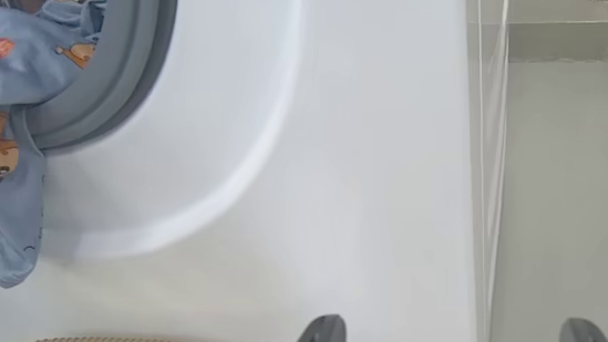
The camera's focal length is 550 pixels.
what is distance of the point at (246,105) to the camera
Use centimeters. 30.8 centimeters.
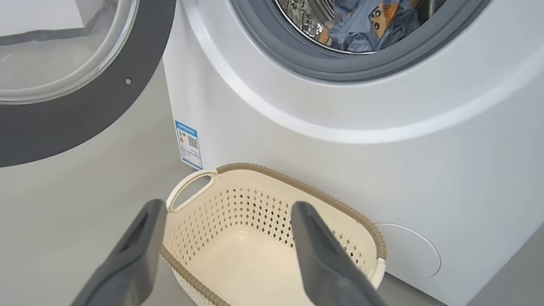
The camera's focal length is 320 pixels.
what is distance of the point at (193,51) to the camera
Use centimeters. 49.6 centimeters.
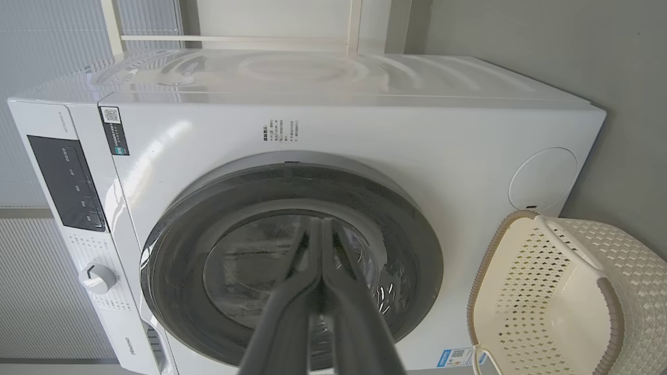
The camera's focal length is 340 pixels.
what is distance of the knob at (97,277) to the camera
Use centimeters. 50.8 centimeters.
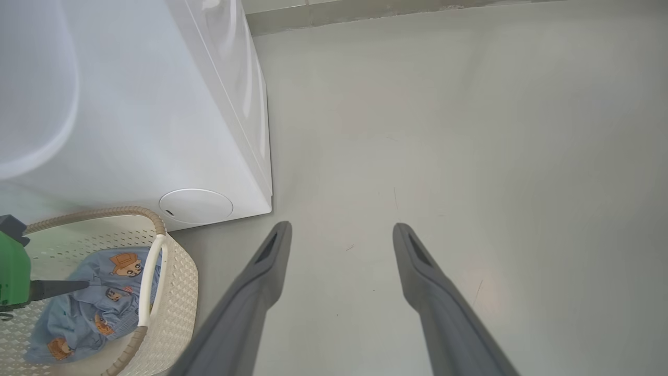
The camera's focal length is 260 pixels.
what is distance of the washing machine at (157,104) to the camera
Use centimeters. 25.1 centimeters.
